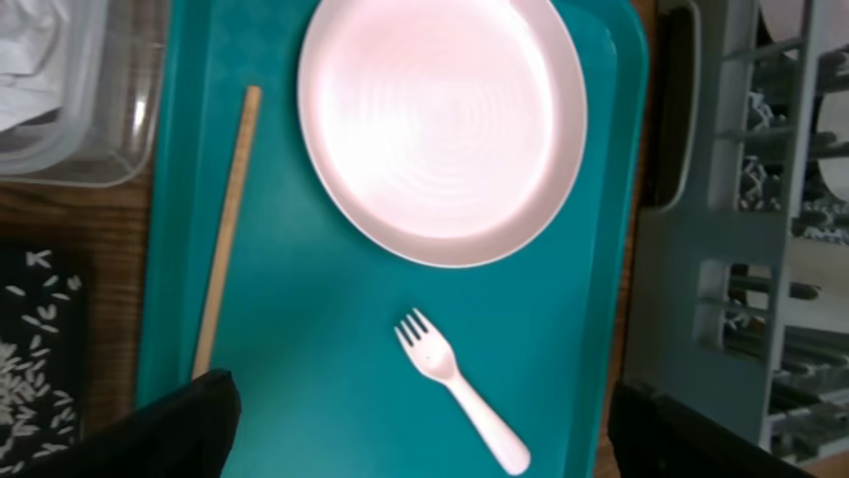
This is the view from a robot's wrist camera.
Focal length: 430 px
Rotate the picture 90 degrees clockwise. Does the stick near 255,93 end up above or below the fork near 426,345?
Above

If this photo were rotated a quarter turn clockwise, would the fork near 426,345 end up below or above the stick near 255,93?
Below

